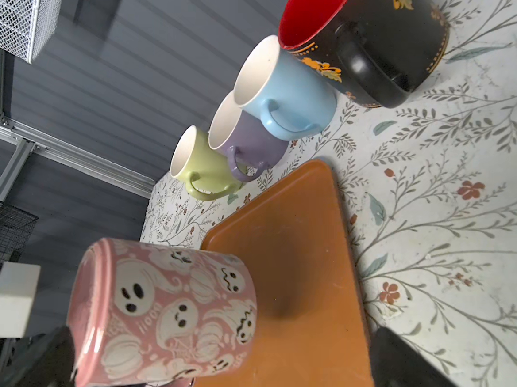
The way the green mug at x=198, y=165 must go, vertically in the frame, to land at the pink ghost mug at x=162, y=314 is down.
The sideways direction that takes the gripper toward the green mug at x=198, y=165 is left.
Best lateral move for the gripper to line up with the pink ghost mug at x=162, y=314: left.
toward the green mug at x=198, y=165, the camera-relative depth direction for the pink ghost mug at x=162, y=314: farther
